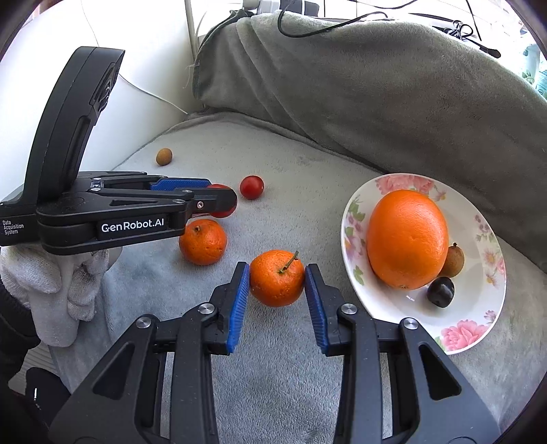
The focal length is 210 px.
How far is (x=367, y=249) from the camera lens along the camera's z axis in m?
0.143

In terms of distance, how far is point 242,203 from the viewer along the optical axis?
0.715 ft

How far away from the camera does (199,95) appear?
0.338 meters

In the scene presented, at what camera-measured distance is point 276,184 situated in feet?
0.767

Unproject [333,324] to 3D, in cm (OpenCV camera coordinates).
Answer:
(2.2, 4.1, 6.9)

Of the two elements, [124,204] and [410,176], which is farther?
[410,176]

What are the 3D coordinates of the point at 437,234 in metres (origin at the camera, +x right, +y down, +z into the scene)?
(0.102, 0.012, 0.103)

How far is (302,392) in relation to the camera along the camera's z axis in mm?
98

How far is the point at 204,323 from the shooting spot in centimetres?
6.9

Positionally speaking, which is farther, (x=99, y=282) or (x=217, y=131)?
(x=217, y=131)

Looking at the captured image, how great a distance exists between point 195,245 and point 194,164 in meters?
0.163

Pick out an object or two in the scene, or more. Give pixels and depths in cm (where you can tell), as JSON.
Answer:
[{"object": "small stemmed mandarin", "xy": [277, 277], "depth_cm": 11.4}, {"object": "brown fruit", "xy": [454, 260]}, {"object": "dark fruit", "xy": [441, 291], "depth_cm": 11.4}, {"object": "white wall", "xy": [103, 34]}, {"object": "floral plate", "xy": [479, 328]}]

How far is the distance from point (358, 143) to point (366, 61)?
10.9 centimetres

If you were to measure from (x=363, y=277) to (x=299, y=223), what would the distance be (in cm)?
8.3

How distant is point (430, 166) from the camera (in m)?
0.191

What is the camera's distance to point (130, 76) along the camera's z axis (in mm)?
251

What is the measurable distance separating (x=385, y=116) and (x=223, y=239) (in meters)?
0.208

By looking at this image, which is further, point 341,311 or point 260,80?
point 260,80
